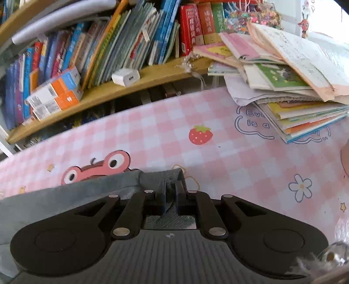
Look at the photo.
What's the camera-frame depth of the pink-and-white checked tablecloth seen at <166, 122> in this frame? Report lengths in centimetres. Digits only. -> 28.3
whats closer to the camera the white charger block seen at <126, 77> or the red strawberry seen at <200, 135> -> red strawberry
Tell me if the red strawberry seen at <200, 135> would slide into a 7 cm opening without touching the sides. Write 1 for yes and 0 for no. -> 1
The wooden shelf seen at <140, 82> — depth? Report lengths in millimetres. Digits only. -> 327
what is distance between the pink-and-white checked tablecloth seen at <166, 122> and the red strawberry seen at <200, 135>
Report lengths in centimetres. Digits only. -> 6.7
